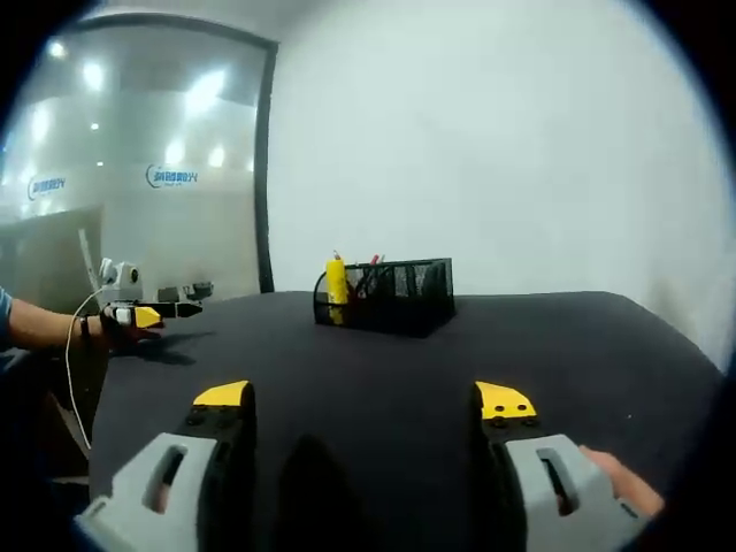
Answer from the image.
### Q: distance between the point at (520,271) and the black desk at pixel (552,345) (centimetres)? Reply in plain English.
I'd say 31.6 cm.

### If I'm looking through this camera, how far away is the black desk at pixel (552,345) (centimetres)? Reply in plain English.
Around 20.7 cm.

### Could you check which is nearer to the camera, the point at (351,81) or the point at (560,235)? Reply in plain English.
That's the point at (560,235).

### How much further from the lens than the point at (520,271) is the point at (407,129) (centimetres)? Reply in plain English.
Looks like 11.9 cm.

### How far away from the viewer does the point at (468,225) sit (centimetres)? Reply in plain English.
The point at (468,225) sits about 54.1 cm away.

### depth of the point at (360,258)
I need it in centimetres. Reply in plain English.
Estimated at 75.2 cm.

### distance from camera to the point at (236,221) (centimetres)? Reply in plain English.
Maybe 96.0 cm.

